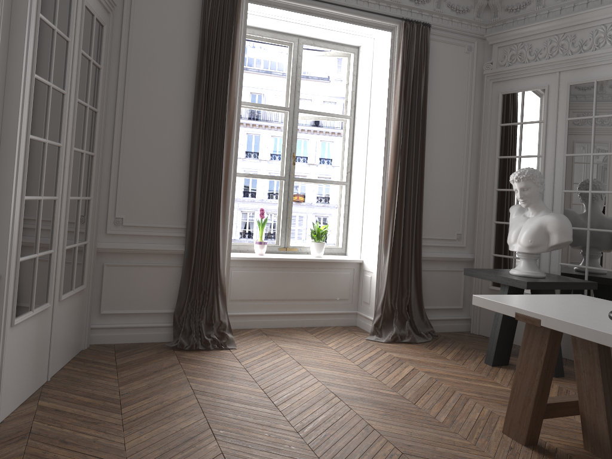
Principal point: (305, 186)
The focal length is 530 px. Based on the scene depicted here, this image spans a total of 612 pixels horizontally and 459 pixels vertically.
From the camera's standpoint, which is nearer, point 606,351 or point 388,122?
point 606,351

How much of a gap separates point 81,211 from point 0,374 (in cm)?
140

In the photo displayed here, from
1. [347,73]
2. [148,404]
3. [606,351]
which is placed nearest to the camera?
[606,351]

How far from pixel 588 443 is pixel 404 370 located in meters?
1.45

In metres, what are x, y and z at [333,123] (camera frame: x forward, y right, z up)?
(8.75, 0.46, 1.05)

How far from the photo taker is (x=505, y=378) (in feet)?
13.3

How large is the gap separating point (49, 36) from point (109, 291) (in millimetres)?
2132

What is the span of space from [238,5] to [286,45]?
1.18 m

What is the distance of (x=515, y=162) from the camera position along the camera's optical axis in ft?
17.3

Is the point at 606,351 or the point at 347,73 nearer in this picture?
the point at 606,351

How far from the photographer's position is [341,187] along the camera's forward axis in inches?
236

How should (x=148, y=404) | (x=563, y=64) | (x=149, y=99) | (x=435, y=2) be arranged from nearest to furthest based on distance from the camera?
1. (x=148, y=404)
2. (x=149, y=99)
3. (x=563, y=64)
4. (x=435, y=2)

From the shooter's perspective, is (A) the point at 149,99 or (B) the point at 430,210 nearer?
(A) the point at 149,99

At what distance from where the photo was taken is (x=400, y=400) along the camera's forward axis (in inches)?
136

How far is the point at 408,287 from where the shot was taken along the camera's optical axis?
512 cm

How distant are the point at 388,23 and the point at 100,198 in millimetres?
3166

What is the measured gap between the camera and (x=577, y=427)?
319cm

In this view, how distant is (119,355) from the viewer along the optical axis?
3989 mm

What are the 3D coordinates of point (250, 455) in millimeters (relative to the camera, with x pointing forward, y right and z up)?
(2568, -269, -1308)

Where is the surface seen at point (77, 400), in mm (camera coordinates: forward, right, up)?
(3104, -1343, -1254)

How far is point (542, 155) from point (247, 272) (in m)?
3.04

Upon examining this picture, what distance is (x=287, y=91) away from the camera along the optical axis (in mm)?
5736

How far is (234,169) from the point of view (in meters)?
4.68
